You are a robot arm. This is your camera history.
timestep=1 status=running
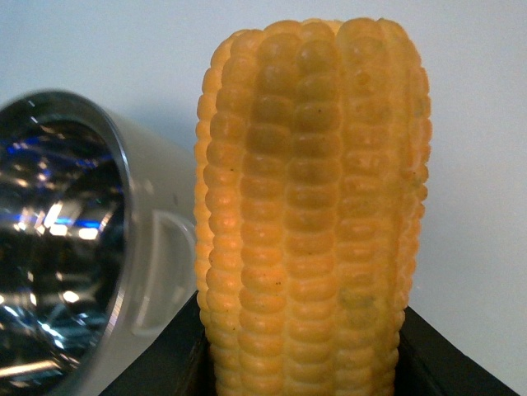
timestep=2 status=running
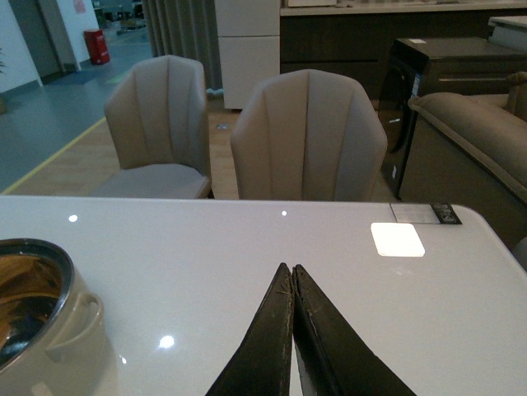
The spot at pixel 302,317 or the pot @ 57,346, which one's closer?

the spot at pixel 302,317

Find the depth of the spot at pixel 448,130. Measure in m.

1.392 meters

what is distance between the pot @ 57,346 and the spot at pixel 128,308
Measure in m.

0.205 meters

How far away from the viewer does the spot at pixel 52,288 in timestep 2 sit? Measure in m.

0.441 meters

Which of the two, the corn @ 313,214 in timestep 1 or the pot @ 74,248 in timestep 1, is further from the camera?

the pot

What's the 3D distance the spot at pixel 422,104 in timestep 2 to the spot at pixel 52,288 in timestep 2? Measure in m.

1.691 meters

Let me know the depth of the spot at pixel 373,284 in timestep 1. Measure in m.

0.063 meters

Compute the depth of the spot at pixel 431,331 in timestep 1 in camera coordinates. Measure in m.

0.072 meters

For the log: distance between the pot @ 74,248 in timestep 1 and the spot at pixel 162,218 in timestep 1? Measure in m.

0.191 meters

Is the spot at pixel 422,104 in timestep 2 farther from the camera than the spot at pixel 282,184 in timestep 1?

yep

